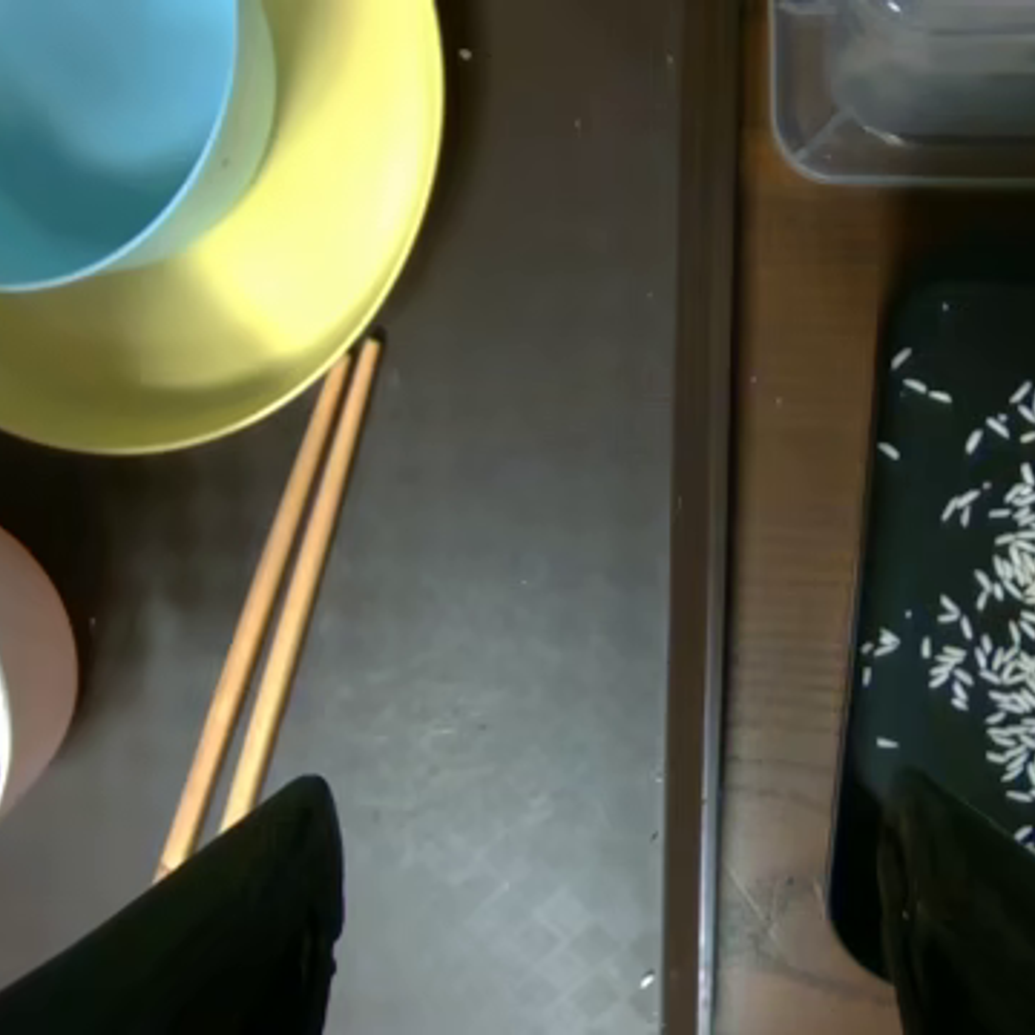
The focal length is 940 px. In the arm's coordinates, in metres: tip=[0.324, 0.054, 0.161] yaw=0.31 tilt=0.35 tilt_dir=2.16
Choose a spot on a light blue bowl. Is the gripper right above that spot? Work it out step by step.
Light blue bowl: at (30, 133)
Going straight down, the gripper lands at: (655, 579)
Error right in the picture ~ -0.179 m
Error up in the picture ~ 0.126 m
Picture right, in the arm's axes = (cos(yaw), sin(yaw)) = (cos(0.31), sin(0.31)) = (0.952, 0.305)
Picture up, in the arm's axes = (-sin(yaw), cos(yaw)) = (-0.305, 0.952)
Move = error right * picture right + error up * picture up = -0.179 * (0.952, 0.305) + 0.126 * (-0.305, 0.952) = (-0.209, 0.065) m
Goal = tip + move = (0.324, 0.054) + (-0.209, 0.065) = (0.115, 0.119) m
Distance to move = sqrt((-0.209)**2 + 0.065**2) = 0.219 m
Lined up (within 0.02 m)? 0.219 >= 0.02, so no
